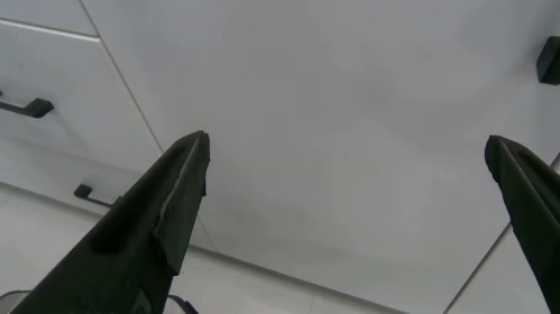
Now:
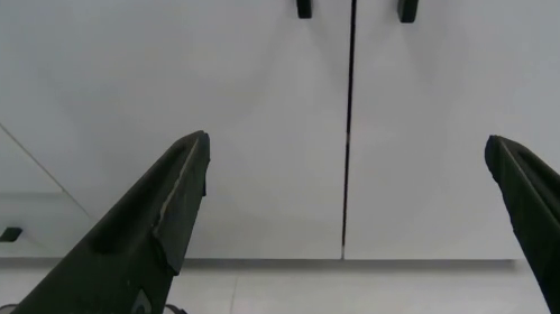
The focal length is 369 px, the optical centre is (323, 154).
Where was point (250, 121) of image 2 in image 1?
[398, 168]
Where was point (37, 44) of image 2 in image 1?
[206, 47]
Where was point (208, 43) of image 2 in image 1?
[387, 80]
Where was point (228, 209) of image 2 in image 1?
[334, 241]
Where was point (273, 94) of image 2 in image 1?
[438, 147]
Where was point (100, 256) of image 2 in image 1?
on the gripper
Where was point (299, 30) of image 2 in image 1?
[504, 88]
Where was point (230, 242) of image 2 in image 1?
[321, 270]
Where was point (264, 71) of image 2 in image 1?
[439, 121]
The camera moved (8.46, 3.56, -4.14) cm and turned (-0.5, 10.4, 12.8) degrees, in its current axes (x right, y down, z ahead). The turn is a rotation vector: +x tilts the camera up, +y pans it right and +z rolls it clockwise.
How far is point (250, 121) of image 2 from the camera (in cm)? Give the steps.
In image 1: (398, 168)
Lens distortion: small
Without the rotation = (398, 168) rotated by (0.5, -10.4, -12.8) degrees = (331, 155)
Parallax in x = 331 - 250 = 81 px
Pixels from centre = 331 - 323 = 8 px
Depth = (focal length * move right - pixels from centre * move ahead) / parallax = (369 * 8.46 - 8 * (-4.14)) / 81 = (3121.74 - (-33.12)) / 81 = 3154.86 / 81 = 38.9 cm
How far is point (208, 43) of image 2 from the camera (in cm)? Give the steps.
In image 1: (387, 80)
Lens distortion: small
Without the rotation = (387, 80) rotated by (0.5, -10.4, -12.8) degrees = (302, 73)
Parallax in x = 302 - 208 = 94 px
Pixels from centre = 302 - 323 = -21 px
Depth = (focal length * move right - pixels from centre * move ahead) / parallax = (369 * 8.46 - (-21) * (-4.14)) / 94 = (3121.74 - 86.94) / 94 = 3034.8 / 94 = 32.3 cm
